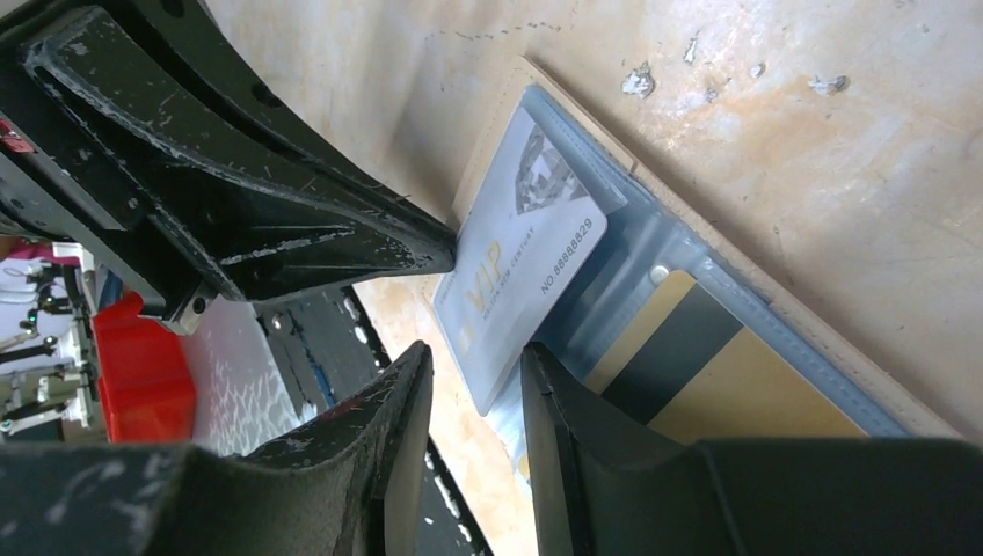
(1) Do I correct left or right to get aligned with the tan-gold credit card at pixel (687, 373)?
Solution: right
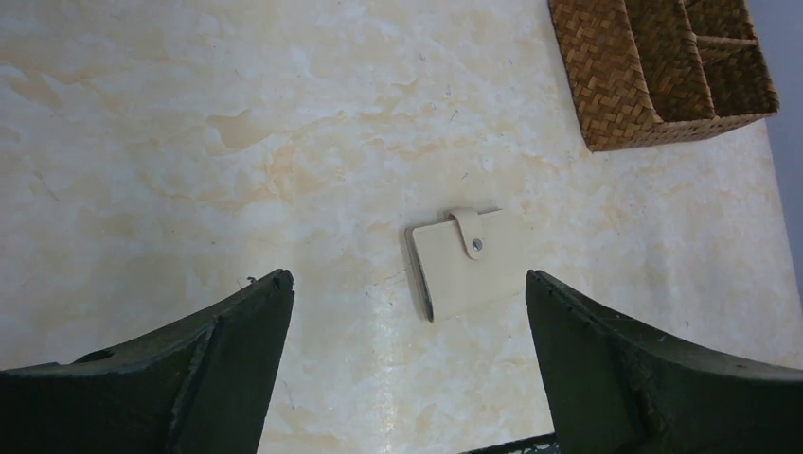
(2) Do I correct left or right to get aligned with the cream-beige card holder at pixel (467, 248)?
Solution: right
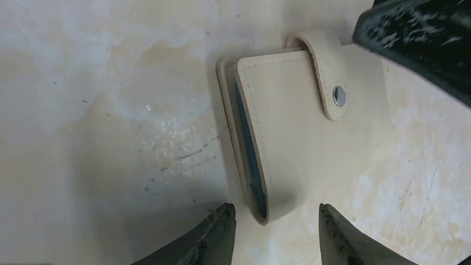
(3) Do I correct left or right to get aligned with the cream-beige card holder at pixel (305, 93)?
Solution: right
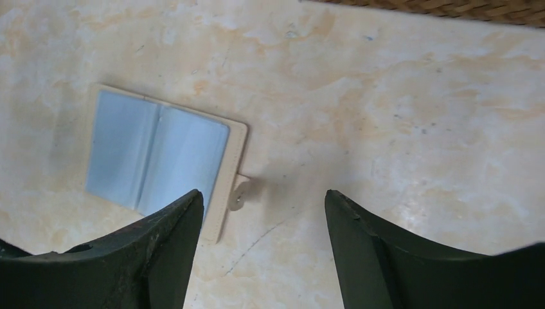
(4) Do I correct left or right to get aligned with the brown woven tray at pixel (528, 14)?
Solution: right
